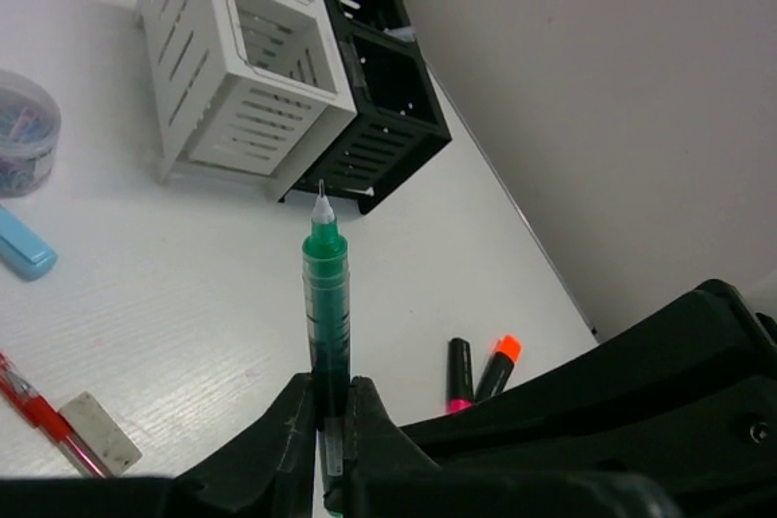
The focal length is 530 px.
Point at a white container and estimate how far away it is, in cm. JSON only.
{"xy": [250, 79], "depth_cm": 33.8}
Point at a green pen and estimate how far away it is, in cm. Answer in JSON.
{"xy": [325, 247], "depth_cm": 10.3}
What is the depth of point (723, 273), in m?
0.694
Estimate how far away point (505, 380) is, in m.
0.563
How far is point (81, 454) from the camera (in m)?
0.309
